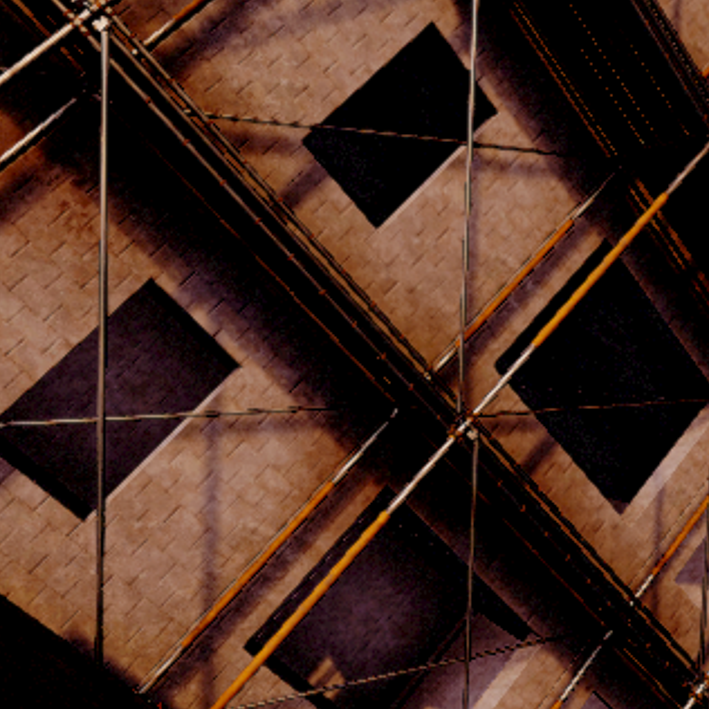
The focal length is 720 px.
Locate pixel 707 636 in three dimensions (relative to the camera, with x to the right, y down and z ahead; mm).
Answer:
(4855, 3875, 9174)

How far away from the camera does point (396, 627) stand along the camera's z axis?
16301mm

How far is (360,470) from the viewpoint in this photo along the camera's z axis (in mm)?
7552

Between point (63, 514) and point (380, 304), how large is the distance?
3626 mm

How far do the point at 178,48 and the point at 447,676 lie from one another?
552 inches

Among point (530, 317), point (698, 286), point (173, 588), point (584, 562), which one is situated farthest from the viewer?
point (698, 286)

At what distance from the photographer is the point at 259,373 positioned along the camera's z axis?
23.7 ft

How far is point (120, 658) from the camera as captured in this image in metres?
6.79

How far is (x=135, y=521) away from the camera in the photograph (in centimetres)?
684

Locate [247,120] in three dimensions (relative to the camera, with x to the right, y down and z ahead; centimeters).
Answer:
(-96, -216, 701)

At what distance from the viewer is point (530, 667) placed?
825cm

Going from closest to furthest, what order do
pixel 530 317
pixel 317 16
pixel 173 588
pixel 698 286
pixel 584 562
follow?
pixel 584 562
pixel 173 588
pixel 317 16
pixel 530 317
pixel 698 286

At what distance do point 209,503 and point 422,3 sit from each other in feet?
18.4

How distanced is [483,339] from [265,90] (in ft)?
11.1

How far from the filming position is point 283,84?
288 inches

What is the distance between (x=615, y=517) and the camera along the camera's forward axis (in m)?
8.65

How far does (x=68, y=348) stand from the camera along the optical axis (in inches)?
263

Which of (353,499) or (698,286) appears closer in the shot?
(353,499)

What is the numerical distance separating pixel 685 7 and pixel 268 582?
8486mm

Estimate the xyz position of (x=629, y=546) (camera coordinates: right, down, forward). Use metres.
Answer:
(3.52, 2.46, 8.72)

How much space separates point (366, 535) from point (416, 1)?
5554mm

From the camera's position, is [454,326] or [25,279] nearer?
[25,279]

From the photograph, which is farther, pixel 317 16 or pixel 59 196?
pixel 317 16
